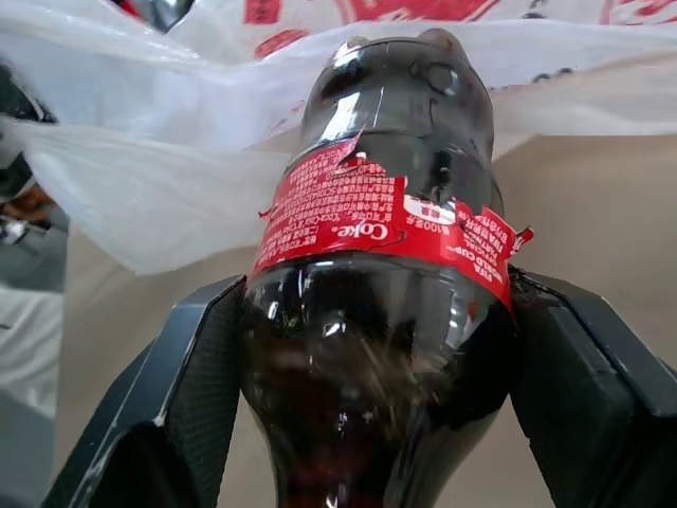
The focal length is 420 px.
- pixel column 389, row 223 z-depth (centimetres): 7.4
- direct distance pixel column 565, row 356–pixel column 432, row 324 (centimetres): 2.1
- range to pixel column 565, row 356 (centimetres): 6.4
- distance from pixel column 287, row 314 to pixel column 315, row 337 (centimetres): 0.7
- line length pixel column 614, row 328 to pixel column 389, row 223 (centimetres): 3.9
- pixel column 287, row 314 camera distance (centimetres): 7.2
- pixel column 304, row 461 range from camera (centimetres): 7.0
